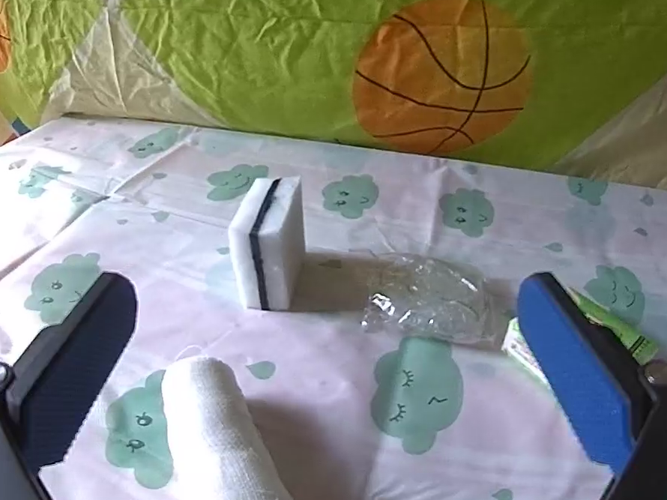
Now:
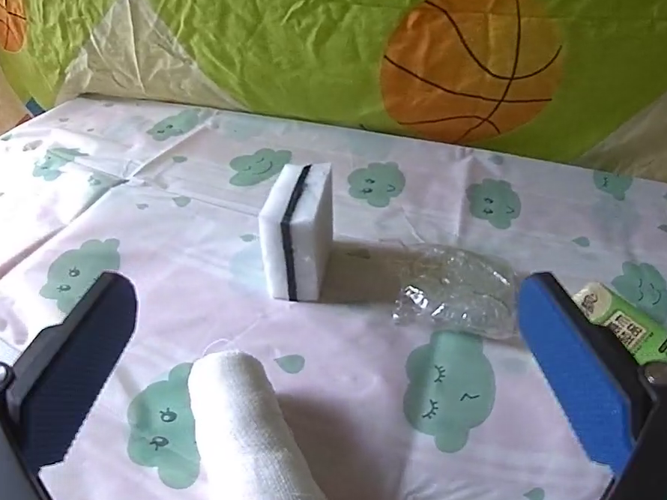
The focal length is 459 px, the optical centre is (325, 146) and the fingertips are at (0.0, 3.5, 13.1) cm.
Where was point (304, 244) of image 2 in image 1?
[273, 255]
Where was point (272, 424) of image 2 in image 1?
[239, 425]
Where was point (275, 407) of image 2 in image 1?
[243, 410]
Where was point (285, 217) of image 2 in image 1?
[253, 228]
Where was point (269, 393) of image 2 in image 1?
[237, 397]
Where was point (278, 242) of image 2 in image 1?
[247, 253]
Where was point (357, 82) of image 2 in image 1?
[330, 97]
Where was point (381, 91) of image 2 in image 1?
[353, 106]
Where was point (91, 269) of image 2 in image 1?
[74, 281]
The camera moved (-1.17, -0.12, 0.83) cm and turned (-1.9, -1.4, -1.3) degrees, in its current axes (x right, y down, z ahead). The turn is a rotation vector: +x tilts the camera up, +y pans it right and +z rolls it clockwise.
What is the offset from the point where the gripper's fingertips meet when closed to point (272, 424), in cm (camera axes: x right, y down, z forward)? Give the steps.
Same point in image 1: (239, 425)
Lens distortion: too large to triangulate
Depth by eye ≈ 14.0 cm
Right of the camera ≈ -1.9 cm
Down from the camera ≈ 9.8 cm
From the fingertips = (right, down, depth) − fingertips = (-1.9, 9.8, 14.0) − (0.0, 3.5, 13.1) = (-1.9, 6.3, 0.9) cm
Between the fingers? no
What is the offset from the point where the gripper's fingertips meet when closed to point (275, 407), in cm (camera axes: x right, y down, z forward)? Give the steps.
Same point in image 1: (243, 410)
Lens distortion: too large to triangulate
Depth by eye ≈ 15.0 cm
Right of the camera ≈ -1.9 cm
Down from the camera ≈ 9.7 cm
From the fingertips = (right, down, depth) − fingertips = (-1.9, 9.7, 15.0) − (0.0, 3.5, 13.1) = (-1.9, 6.2, 1.9) cm
Between the fingers? no
